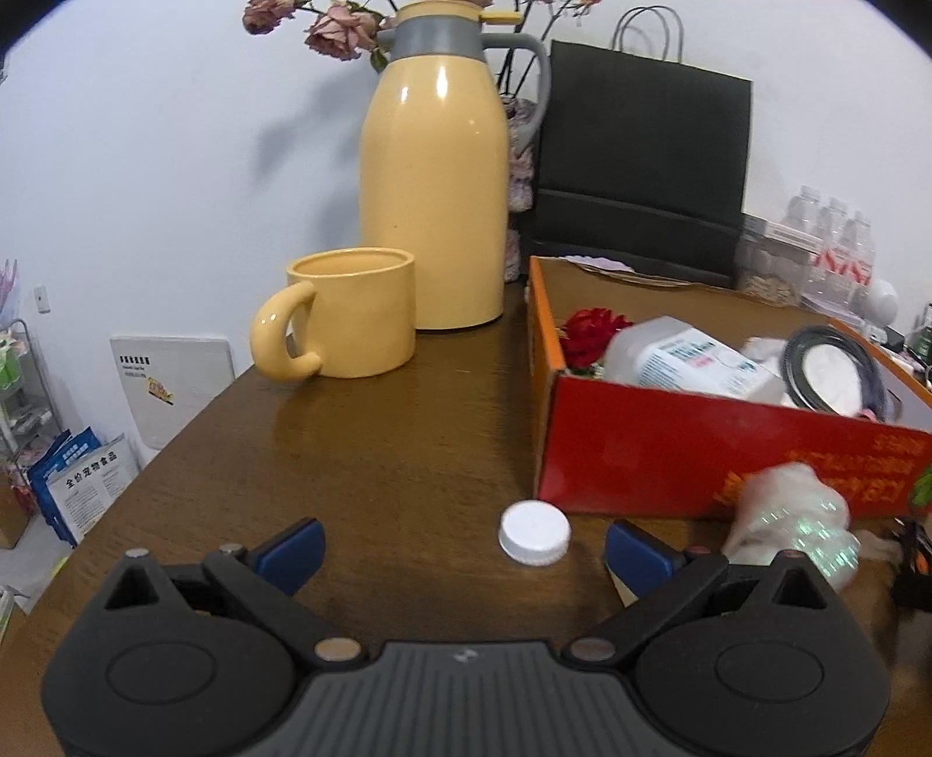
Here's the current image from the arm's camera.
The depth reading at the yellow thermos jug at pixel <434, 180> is 30.5cm.
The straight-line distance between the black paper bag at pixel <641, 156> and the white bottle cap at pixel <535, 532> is 45.0cm.
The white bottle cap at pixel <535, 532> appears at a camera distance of 17.1cm.
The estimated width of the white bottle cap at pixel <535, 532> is 3.0cm.
